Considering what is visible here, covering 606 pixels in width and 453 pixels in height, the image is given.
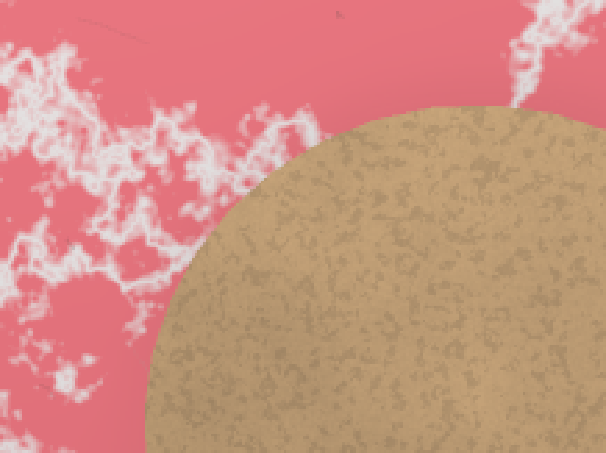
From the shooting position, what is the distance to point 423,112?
0.207 m

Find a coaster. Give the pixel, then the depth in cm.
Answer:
[482,434], 20.7 cm

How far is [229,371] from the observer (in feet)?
0.699

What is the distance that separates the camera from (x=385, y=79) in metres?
0.212

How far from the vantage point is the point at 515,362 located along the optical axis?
8.09 inches

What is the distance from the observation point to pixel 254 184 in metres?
0.216
